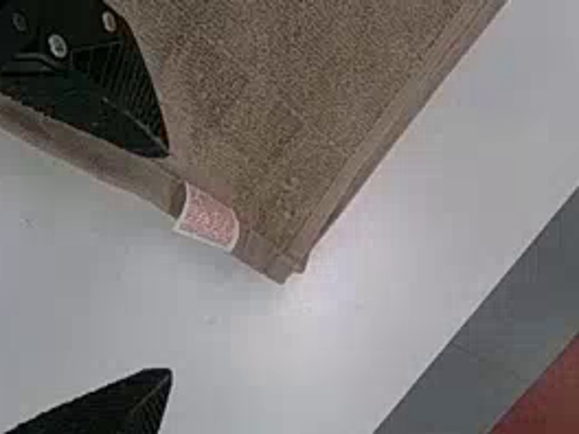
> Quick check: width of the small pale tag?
1.9 cm
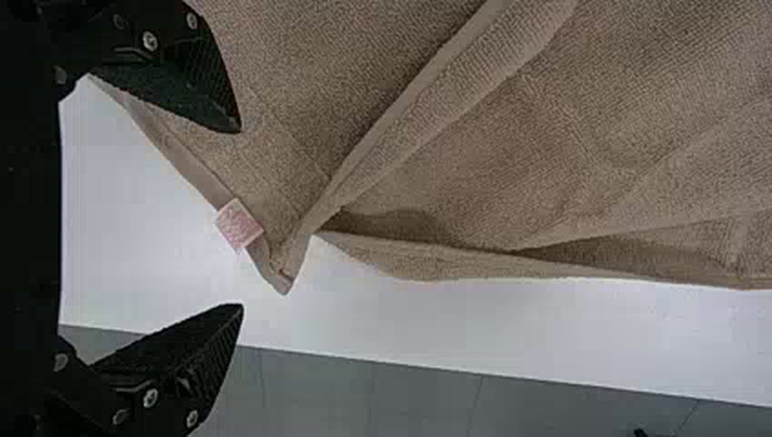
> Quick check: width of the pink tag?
2.0 cm
